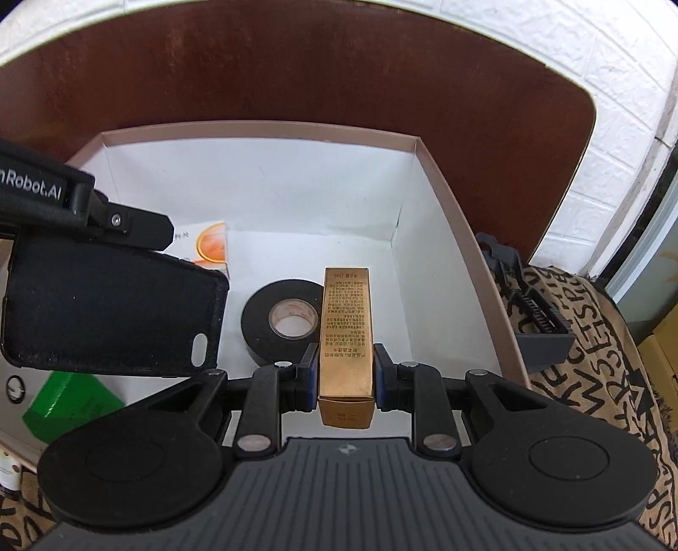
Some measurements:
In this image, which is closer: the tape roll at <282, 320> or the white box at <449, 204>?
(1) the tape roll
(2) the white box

2

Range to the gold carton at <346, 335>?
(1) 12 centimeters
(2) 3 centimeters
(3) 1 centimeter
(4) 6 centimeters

1

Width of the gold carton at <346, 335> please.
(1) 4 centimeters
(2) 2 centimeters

2

